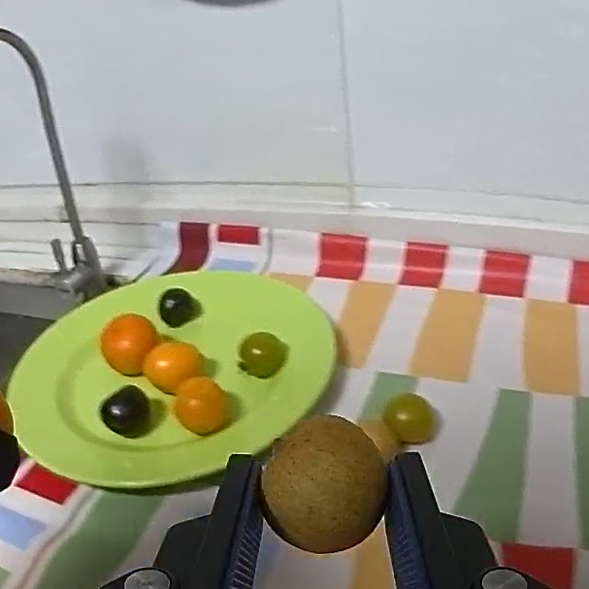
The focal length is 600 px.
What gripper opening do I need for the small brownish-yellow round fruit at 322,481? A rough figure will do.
About 2 cm.
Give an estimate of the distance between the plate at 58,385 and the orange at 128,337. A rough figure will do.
About 6 cm.
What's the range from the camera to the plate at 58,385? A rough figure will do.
About 37 cm.
